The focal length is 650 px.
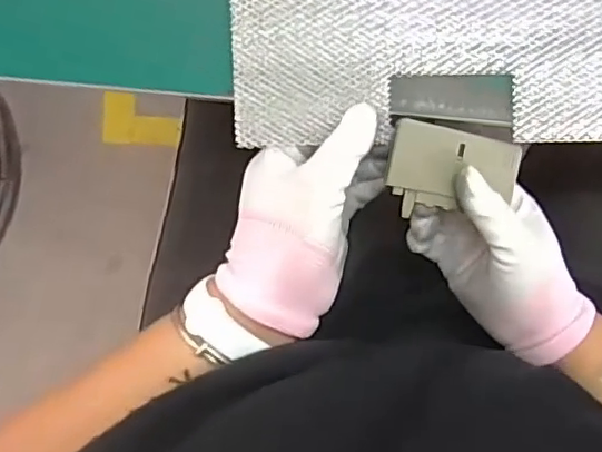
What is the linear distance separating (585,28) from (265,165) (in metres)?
0.21

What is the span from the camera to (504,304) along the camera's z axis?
0.39 m

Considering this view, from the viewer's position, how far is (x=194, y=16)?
0.45 meters

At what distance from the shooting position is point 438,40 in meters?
0.36

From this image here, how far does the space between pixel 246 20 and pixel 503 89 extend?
15.4 centimetres

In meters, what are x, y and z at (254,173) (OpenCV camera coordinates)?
(-0.024, -0.031, 0.390)

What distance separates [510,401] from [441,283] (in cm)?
17.1

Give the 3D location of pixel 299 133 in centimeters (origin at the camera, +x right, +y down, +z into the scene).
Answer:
(0.1, -5.4, 38.3)

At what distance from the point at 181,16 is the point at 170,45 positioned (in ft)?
0.07

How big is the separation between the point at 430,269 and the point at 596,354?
0.416 feet

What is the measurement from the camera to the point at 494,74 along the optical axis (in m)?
0.36

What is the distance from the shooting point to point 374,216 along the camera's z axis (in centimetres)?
44.3

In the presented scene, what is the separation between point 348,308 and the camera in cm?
44.8

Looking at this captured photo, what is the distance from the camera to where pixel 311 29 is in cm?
37.4

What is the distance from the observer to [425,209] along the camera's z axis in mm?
393

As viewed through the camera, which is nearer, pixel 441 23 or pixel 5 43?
pixel 441 23

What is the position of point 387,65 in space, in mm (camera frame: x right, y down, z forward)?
(51, -94, 370)

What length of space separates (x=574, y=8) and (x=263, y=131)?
19.8cm

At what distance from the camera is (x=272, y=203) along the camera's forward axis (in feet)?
1.23
